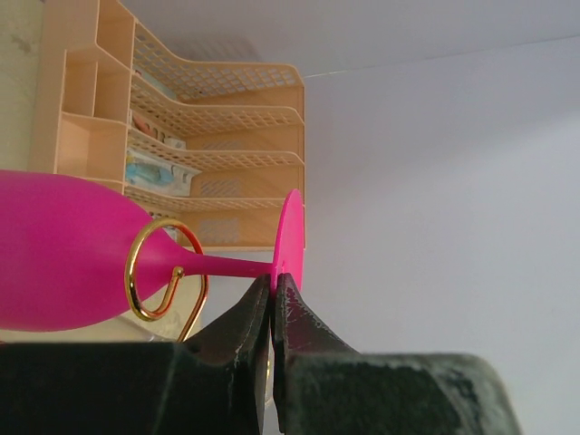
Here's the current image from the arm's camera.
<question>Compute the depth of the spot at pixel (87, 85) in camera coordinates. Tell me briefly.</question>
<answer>45.2 cm or so.</answer>
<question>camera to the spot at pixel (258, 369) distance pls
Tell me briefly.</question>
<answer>I'd say 8.0 cm.</answer>
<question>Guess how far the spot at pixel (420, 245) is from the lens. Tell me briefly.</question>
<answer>Roughly 74.6 cm from the viewpoint.</answer>
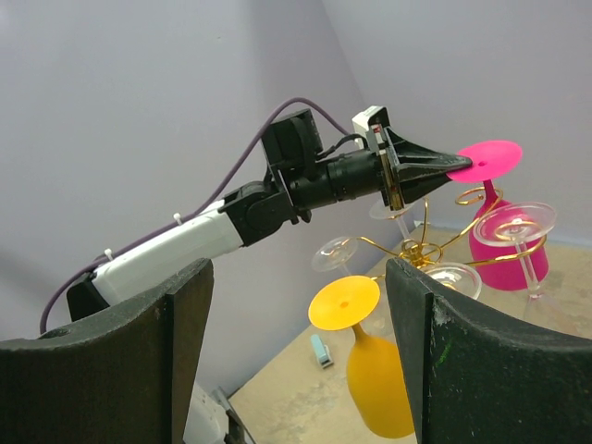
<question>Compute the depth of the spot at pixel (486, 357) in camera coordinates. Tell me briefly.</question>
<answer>7.0 cm or so.</answer>
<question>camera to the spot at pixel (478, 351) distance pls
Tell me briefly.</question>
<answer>I'd say 7.3 cm.</answer>
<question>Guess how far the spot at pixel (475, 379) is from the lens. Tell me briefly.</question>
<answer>Roughly 7.4 cm from the viewpoint.</answer>
